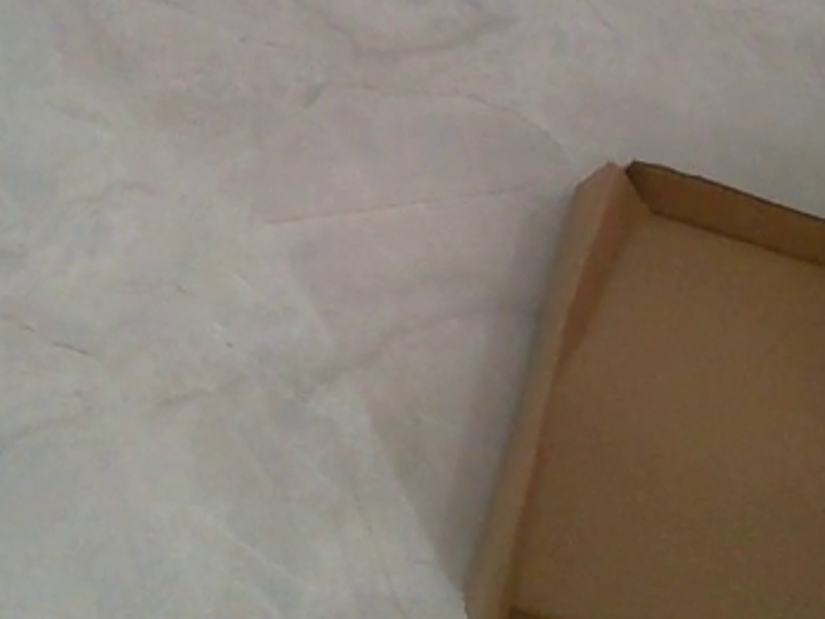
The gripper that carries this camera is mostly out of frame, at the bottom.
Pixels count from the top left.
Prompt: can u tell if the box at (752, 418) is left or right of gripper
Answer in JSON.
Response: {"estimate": "right"}

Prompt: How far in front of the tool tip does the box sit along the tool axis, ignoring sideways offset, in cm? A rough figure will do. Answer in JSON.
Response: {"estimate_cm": 23}

